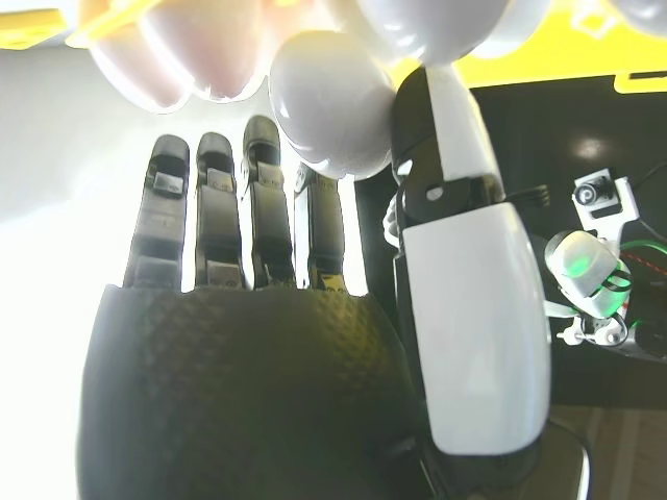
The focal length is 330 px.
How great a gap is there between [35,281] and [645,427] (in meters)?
1.345

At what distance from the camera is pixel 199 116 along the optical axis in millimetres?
354

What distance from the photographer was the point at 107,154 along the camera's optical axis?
1.011ft

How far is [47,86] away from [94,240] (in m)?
0.142

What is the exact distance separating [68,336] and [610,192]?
57.8cm

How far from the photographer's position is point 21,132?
269 mm

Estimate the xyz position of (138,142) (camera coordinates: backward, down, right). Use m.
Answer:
(-0.322, -0.126, -0.196)

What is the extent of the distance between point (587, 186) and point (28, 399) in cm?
61.3

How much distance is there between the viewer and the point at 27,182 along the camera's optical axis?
275mm

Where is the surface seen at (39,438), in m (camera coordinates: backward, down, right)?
(-0.297, 0.163, -0.284)

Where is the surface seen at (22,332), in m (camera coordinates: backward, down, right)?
(-0.283, 0.058, -0.282)

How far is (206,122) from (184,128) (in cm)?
2.5

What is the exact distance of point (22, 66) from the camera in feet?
0.880

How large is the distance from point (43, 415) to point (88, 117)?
0.937ft

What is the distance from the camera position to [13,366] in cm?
28.1

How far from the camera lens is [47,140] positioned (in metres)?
0.280

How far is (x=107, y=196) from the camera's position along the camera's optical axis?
0.312 m

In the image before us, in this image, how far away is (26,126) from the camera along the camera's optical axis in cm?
27.1
